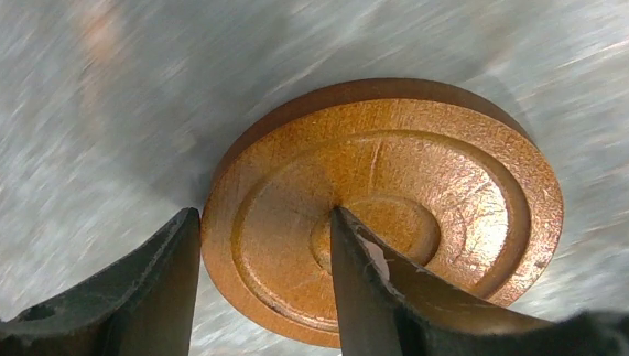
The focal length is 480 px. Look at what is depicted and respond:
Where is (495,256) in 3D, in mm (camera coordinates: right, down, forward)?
(58, 25, 161)

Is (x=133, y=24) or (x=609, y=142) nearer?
(x=133, y=24)

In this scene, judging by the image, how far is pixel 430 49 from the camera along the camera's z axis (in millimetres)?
122

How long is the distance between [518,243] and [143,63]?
12.6cm

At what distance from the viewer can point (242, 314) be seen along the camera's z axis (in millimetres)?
190

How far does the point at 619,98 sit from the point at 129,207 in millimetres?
146

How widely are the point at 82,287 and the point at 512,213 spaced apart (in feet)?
0.400

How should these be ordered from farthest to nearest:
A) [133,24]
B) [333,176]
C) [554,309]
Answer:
1. [554,309]
2. [333,176]
3. [133,24]

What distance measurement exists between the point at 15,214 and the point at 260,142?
9.1 centimetres

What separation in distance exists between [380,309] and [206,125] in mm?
75

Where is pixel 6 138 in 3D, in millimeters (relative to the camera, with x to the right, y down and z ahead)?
(-92, -12, 133)

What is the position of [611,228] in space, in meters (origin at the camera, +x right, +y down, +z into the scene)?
(0.096, 0.016, 0.165)

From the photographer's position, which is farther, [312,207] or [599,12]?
[312,207]

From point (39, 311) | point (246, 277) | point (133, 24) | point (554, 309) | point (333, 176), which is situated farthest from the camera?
point (554, 309)

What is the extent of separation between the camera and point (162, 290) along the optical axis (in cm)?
8.8

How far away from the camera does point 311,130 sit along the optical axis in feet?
0.427

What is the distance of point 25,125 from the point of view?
0.130 m

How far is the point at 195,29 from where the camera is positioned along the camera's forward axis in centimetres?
11.5

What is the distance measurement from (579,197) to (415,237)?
0.169 feet

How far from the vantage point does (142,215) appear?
6.08 inches

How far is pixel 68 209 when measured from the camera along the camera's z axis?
0.498ft

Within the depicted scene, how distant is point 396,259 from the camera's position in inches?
4.03

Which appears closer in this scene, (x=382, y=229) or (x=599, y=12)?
(x=599, y=12)
